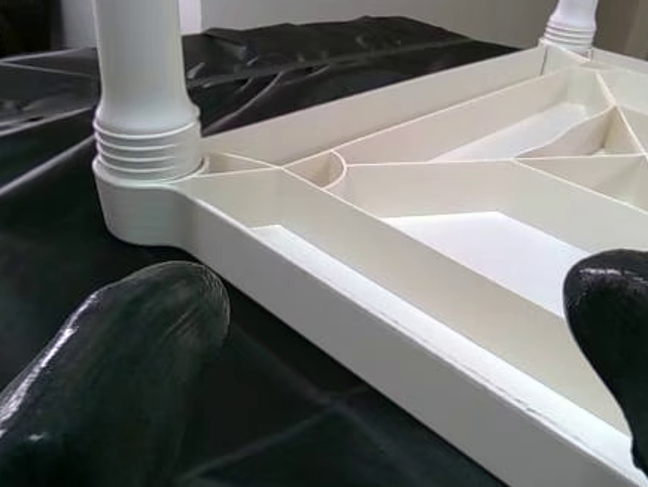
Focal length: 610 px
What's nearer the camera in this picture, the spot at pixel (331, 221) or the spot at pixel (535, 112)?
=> The spot at pixel (331, 221)
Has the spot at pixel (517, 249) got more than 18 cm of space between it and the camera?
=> Yes
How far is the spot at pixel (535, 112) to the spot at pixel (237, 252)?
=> Approximately 32.2 cm
